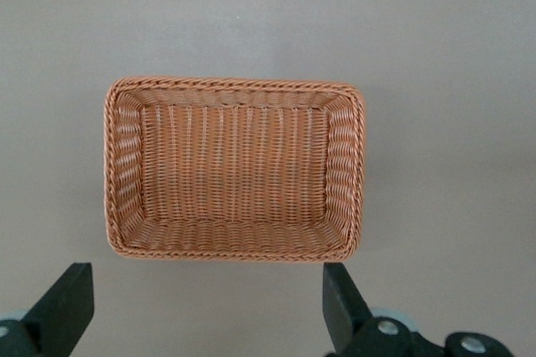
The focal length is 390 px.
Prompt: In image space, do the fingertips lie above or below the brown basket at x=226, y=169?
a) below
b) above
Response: a

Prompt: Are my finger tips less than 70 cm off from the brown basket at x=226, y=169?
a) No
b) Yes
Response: b

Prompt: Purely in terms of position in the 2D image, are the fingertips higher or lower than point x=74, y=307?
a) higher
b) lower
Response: a

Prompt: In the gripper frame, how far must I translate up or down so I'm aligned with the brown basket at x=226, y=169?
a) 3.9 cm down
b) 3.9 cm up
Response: a

